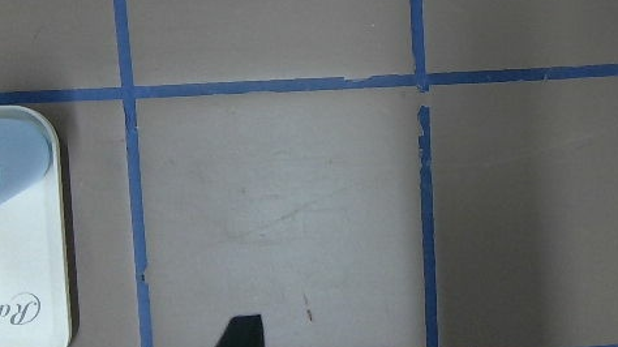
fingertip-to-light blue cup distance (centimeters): 40
